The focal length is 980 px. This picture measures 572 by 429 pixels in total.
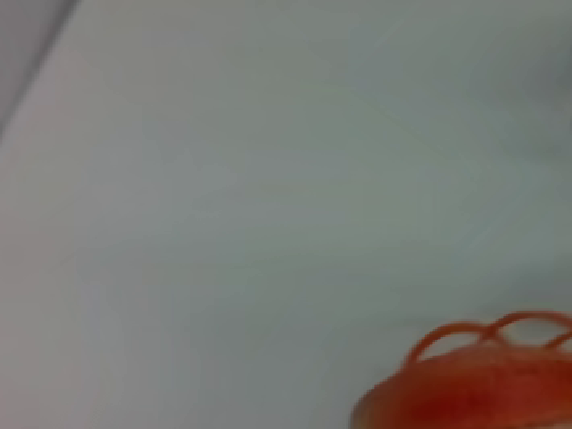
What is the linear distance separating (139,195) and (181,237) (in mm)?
37

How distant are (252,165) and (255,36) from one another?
3.69 inches

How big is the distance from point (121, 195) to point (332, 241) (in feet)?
0.367

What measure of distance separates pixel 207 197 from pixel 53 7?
16.1 cm

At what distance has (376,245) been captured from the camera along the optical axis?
439 millimetres

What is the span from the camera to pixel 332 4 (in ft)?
1.798

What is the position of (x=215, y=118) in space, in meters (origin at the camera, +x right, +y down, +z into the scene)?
(-0.036, -0.049, 0.510)

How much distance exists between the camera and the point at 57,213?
489 mm

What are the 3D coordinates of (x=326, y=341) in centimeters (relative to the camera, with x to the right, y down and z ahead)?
(1.7, 5.4, 41.3)

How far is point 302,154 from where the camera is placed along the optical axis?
1.584ft

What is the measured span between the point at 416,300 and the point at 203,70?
0.629ft

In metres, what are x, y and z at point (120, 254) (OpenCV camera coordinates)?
(-0.078, 0.019, 0.465)

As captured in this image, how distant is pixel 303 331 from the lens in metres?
0.418

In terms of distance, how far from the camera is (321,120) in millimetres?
495

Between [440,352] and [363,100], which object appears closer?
[440,352]

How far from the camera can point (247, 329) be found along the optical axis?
0.425 meters

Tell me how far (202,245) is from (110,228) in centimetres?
4.9

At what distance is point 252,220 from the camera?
462 mm

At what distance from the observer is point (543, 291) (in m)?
0.407

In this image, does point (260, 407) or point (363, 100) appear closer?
point (260, 407)
